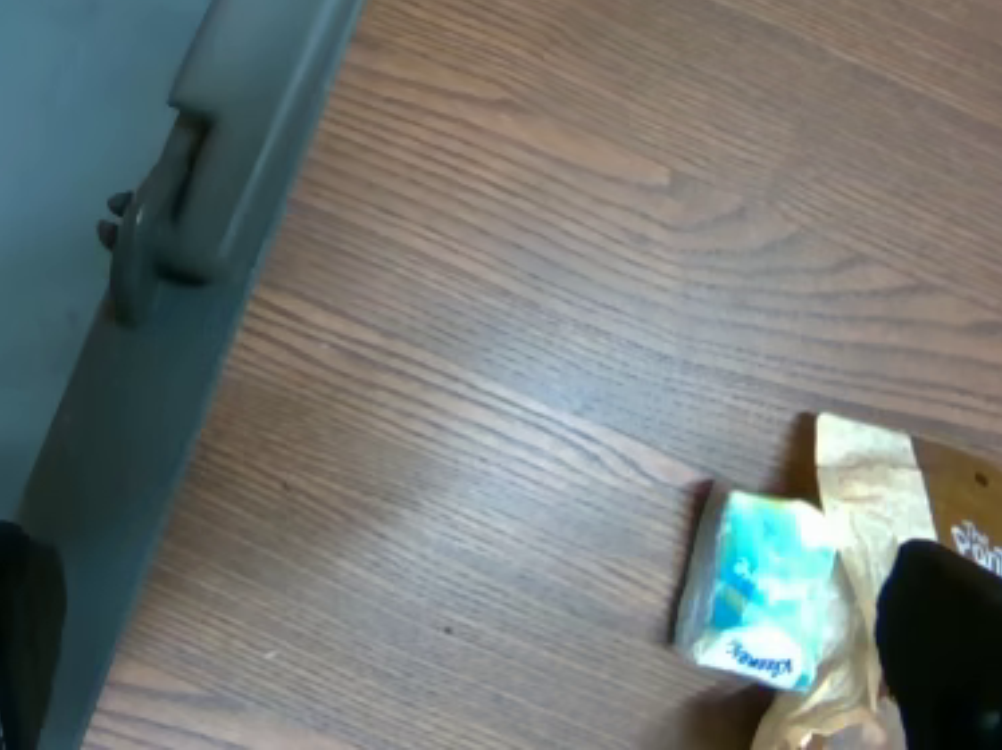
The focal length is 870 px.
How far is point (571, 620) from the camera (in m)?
0.373
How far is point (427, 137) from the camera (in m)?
0.394
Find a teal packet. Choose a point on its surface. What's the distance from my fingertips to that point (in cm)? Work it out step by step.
Where the fingertips would meet: pixel (453, 579), depth ≈ 9.5 cm
Teal packet: pixel (754, 630), depth ≈ 34.9 cm
Forward = object depth - fingertip depth = 34.9 - 9.5 = 25.4 cm
Right of the fingertips ≈ 11.9 cm
Down from the fingertips ≈ 11.1 cm
Distance = √(forward² + right² + down²) = √(25.4² + 11.9² + 11.1²) = 30.2 cm
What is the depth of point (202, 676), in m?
0.353
